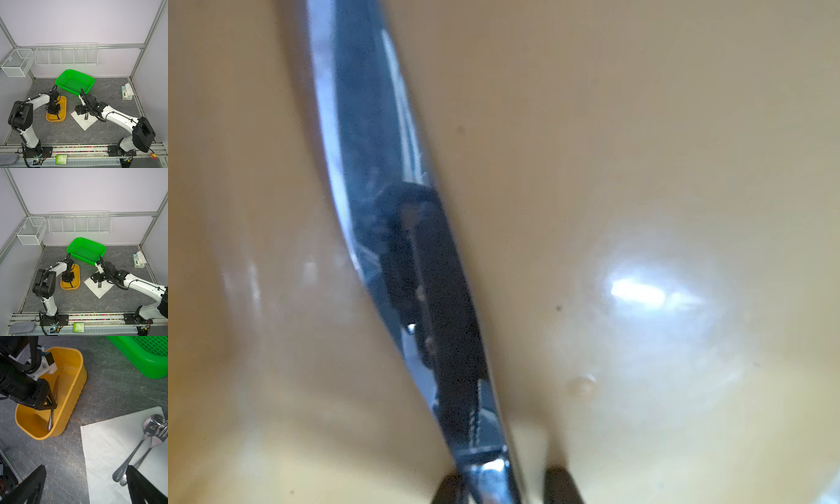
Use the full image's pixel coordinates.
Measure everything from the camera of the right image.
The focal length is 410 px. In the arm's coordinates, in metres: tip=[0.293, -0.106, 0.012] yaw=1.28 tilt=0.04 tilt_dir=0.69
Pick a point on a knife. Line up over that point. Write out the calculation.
Knife: pixel (359, 92)
Where the gripper would land: (492, 502)
Offset right in the image ≈ -0.017 m
Offset up in the image ≈ 0.082 m
Image right, in the arm's axes = (cos(yaw), sin(yaw)) = (cos(1.28), sin(1.28)) = (0.287, 0.958)
Image up, in the arm's axes = (-sin(yaw), cos(yaw)) = (-0.958, 0.287)
Move = offset right × image right + offset up × image up = -0.017 × (0.287, 0.958) + 0.082 × (-0.958, 0.287) = (-0.083, 0.007) m
New position = tip + move = (0.293, -0.106) + (-0.083, 0.007) = (0.210, -0.099) m
Distance to move = √((-0.083)² + 0.007²) = 0.083 m
Lined up to begin with (within 0.02 m)? 0.083 ≥ 0.02, so no
